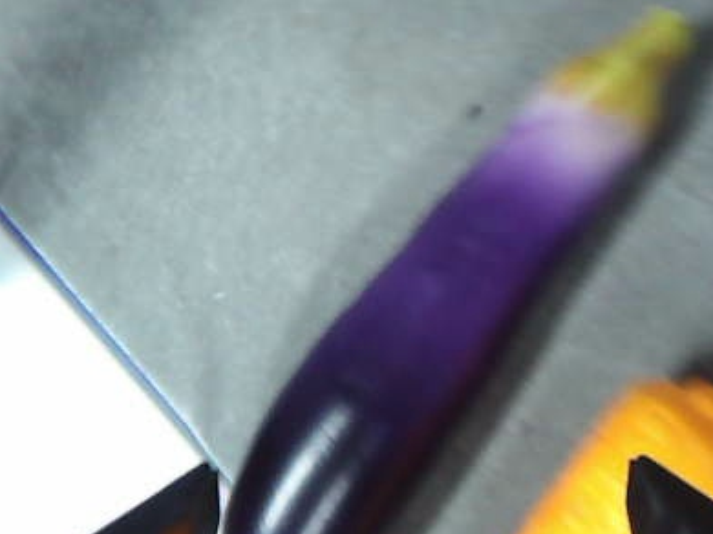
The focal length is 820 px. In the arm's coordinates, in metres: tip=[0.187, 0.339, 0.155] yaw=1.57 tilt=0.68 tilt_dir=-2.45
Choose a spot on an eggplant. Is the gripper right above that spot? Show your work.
Eggplant: at (353, 428)
Where the gripper would land: (586, 454)
Error right in the image ≈ -0.064 m
Error up in the image ≈ 0.005 m
Image right, in the arm's axes = (cos(yaw), sin(yaw)) = (cos(1.57), sin(1.57)) = (0.001, 1.000)
Image up, in the arm's axes = (-sin(yaw), cos(yaw)) = (-1.000, 0.001)
Move = error right * image right + error up * image up = -0.064 * (0.001, 1.000) + 0.005 * (-1.000, 0.001) = (-0.005, -0.064) m
New position = tip + move = (0.187, 0.339) + (-0.005, -0.064) = (0.182, 0.275) m
Length of the move = sqrt((-0.005)^2 + (-0.064)^2) = 0.064 m
Lined up (within 0.02 m)? 0.064 >= 0.02, so no
